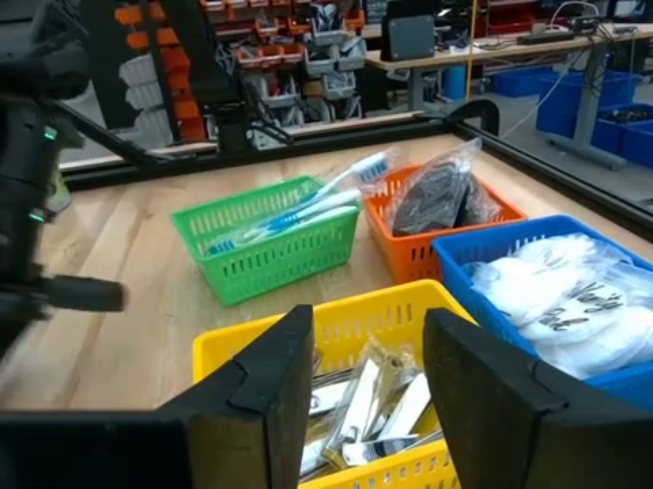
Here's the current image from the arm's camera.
<question>How far does the surface at (365,254) lie from the point of view of this shot? No need to be exact. Write numbers in words.</question>
<answer>four hundred twenty-nine millimetres</answer>
<question>How far does the surface at (225,101) lie from the point of view of this shot? No need to be exact. Write numbers in words.</question>
<answer>six hundred seventy-one millimetres</answer>
<question>How far does the surface at (134,173) lie from the point of view of this shot? No need to be exact. Write numbers in words.</question>
<answer>six hundred ninety-one millimetres</answer>
<question>How far does the surface at (63,299) lie from the point of view of this shot? No need to be exact. Write numbers in words.</question>
<answer>two hundred seventy-three millimetres</answer>
<question>How far does the surface at (584,367) lie from the point of view of this shot? No need to be exact. Write numbers in words.</question>
<answer>two hundred twenty-four millimetres</answer>
<question>How far does the surface at (14,167) lie from the point of view of this shot? No need to be exact. Write numbers in words.</question>
<answer>two hundred sixty-eight millimetres</answer>
